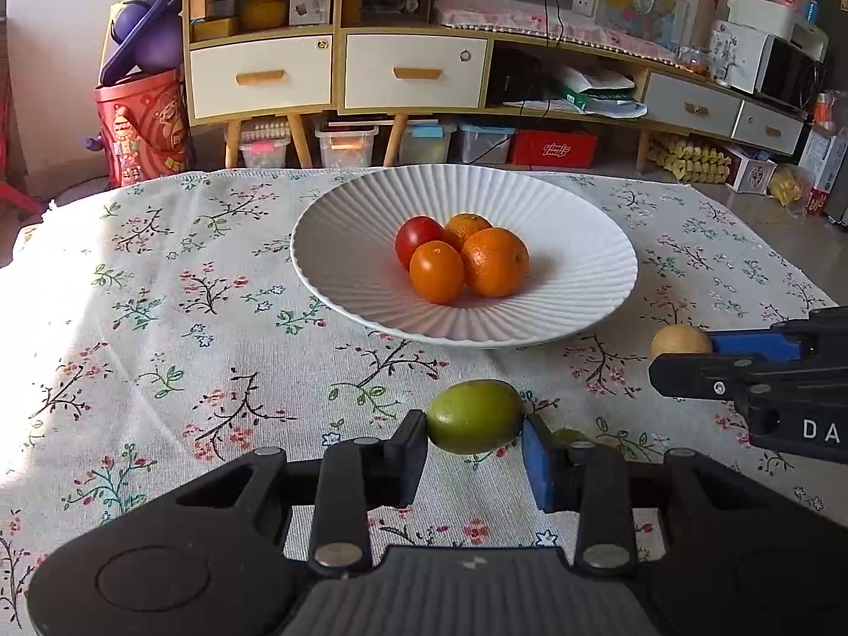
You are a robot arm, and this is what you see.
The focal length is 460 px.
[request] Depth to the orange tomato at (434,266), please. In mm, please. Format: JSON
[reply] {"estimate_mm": 245}
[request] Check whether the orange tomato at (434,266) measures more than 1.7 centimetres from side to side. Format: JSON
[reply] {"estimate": true}
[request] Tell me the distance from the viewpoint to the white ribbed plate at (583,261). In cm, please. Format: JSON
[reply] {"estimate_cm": 28.3}
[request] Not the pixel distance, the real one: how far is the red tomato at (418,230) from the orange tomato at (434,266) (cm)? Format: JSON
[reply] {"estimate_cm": 3.6}
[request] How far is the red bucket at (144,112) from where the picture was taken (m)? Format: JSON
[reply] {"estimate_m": 0.812}
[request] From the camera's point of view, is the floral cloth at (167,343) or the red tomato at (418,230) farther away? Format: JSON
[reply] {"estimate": "red tomato"}
